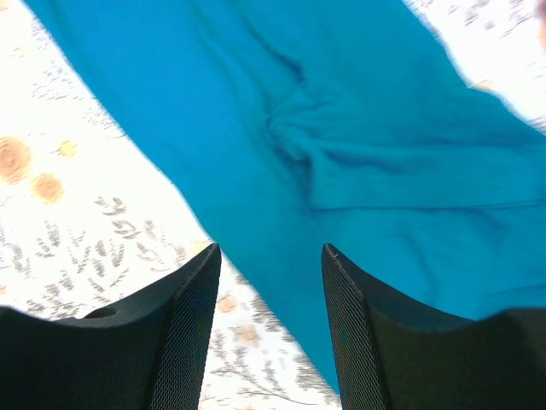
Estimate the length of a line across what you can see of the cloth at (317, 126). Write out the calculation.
True span ≈ 21.5 cm
Edges: (200, 221), (432, 34)
Apparent span = √((432 − 200)² + (221 − 34)²) = 298 px
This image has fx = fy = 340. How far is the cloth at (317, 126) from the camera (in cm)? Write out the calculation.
Depth = focal length × true span ÷ apparent span = 340 × 21.5 ÷ 298 = 24.5 cm
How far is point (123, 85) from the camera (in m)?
0.259
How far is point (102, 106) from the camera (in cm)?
26.3
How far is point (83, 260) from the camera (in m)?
0.273
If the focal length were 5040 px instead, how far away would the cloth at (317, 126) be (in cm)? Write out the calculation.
Depth = focal length × true span ÷ apparent span = 5040 × 21.5 ÷ 298 = 363.6 cm
